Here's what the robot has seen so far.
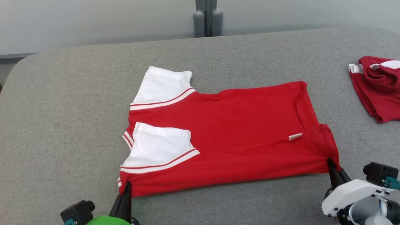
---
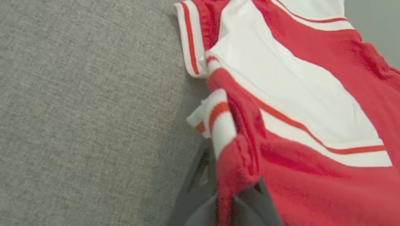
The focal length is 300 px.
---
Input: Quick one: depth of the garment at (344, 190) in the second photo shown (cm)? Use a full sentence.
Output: The image puts the garment at (344, 190) in the second photo shown at a depth of 17 cm.
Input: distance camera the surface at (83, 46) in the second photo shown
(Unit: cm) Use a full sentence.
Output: Measured from the camera, the surface at (83, 46) in the second photo shown is 16 cm away.
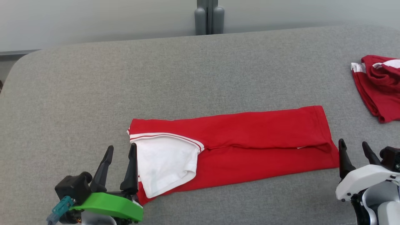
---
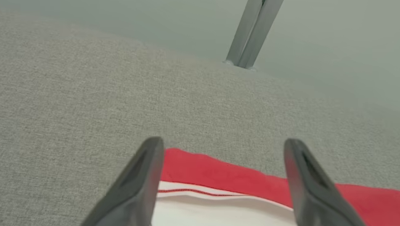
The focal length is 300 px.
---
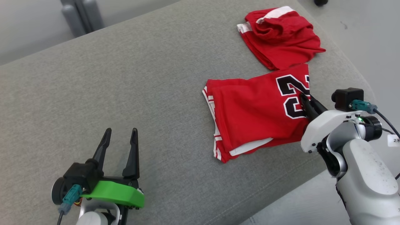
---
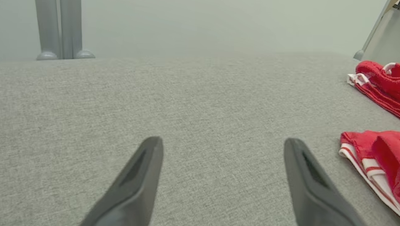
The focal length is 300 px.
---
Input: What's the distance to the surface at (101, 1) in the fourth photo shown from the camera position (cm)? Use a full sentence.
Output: The estimated depth of the surface at (101, 1) in the fourth photo shown from the camera is 68 cm.
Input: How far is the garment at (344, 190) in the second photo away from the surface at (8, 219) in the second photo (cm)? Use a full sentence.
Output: The distance from the garment at (344, 190) in the second photo to the surface at (8, 219) in the second photo is 17 cm.
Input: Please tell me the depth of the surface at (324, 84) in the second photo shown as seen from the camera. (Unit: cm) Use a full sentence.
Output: From the lens, the surface at (324, 84) in the second photo shown is about 23 cm away.
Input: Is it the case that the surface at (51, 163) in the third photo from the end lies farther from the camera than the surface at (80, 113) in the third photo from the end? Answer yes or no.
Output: no
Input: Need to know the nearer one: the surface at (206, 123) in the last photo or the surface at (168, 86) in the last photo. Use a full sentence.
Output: In the comparison between the surface at (206, 123) in the last photo and the surface at (168, 86) in the last photo, the closer to the camera is the surface at (206, 123) in the last photo.
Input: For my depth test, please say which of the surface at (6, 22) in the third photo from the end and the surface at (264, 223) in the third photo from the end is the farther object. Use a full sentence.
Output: Between the surface at (6, 22) in the third photo from the end and the surface at (264, 223) in the third photo from the end, the greater distance from the camera belongs to the surface at (6, 22) in the third photo from the end.
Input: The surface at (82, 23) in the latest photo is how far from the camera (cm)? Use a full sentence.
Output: The camera sees the surface at (82, 23) in the latest photo at a depth of 61 cm.
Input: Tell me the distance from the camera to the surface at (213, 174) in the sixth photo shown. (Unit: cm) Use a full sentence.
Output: The depth of the surface at (213, 174) in the sixth photo shown is 22 cm.
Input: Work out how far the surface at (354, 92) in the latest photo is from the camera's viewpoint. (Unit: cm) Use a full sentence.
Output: The depth of the surface at (354, 92) in the latest photo is 42 cm.
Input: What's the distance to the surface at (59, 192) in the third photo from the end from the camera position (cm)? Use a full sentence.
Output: Measured from the camera, the surface at (59, 192) in the third photo from the end is 20 cm away.
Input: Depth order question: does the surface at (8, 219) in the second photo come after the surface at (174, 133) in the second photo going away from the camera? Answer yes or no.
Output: no
